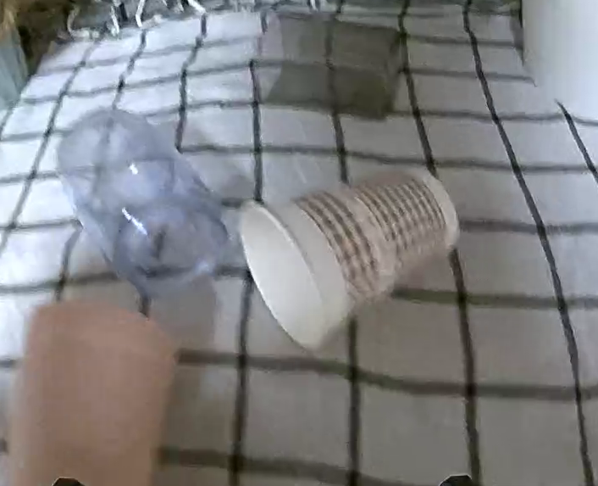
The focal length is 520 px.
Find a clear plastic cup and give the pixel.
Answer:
[145, 204]

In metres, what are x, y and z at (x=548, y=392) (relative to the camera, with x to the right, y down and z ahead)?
(0.123, 0.067, 0.225)

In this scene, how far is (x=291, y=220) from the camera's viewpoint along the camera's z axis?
0.225 m

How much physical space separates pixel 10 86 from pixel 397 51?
0.334m

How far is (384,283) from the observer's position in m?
0.233

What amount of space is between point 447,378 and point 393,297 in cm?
5.2

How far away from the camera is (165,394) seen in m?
0.232

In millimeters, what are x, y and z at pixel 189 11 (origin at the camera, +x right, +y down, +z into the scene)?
(-95, -217, 441)

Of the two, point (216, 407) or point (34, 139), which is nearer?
point (216, 407)

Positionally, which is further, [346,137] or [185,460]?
[346,137]

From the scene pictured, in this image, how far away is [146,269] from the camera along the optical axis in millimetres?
285

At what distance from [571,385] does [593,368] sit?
1.8 cm

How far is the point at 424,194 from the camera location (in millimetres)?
259

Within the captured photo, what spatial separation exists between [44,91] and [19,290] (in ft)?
0.786

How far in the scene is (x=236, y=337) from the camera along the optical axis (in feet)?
0.853

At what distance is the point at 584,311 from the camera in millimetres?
251

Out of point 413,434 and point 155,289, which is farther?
point 155,289

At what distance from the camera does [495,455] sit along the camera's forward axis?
21.0cm
